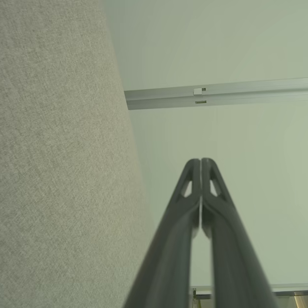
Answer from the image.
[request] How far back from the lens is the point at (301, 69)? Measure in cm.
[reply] 61.8 centimeters.
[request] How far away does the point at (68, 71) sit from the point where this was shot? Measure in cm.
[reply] 25.0 centimeters.
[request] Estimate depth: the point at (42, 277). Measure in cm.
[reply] 20.6 centimeters.
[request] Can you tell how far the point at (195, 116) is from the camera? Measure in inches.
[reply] 29.8 inches.
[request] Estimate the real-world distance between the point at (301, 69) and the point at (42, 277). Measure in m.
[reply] 0.735 meters.
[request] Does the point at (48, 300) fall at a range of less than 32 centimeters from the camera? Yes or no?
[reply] Yes.
